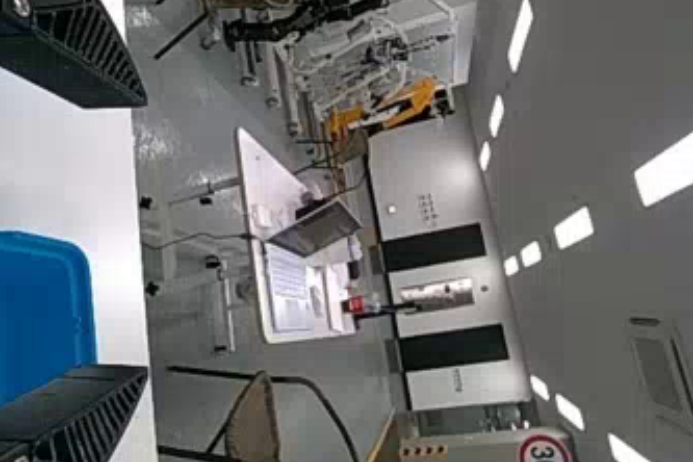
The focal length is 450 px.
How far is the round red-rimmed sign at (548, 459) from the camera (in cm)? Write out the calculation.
Physical size ≈ 45.4 cm
Endpoints: (519, 459), (571, 459)
Size in pixels = 571 - 519 = 52 px
Depth = focal length × physical size / size in pixels = 450 × 45.4 / 52 = 392.9 cm
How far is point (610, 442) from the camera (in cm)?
489.7
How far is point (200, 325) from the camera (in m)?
2.22
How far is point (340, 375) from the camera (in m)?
4.86
